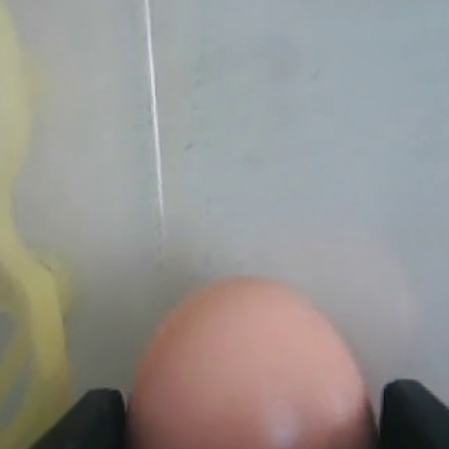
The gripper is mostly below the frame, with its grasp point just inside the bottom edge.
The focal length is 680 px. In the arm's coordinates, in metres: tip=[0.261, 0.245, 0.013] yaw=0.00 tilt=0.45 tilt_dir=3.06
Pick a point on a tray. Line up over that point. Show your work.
Tray: pixel (29, 315)
Where the gripper would land: (252, 436)
Error right in the image ~ -0.046 m
Error up in the image ~ 0.014 m
Image right, in the arm's axes = (cos(yaw), sin(yaw)) = (cos(0.00), sin(0.00)) = (1.000, 0.000)
Image up, in the arm's axes = (-sin(yaw), cos(yaw)) = (0.000, 1.000)
Move = error right * image right + error up * image up = -0.046 * (1.000, 0.000) + 0.014 * (0.000, 1.000) = (-0.046, 0.014) m
New position = tip + move = (0.261, 0.245) + (-0.046, 0.014) = (0.215, 0.259) m
Distance to move = sqrt((-0.046)**2 + 0.014**2) = 0.048 m
Already lined up (within 0.02 m)? 0.048 >= 0.02, so no
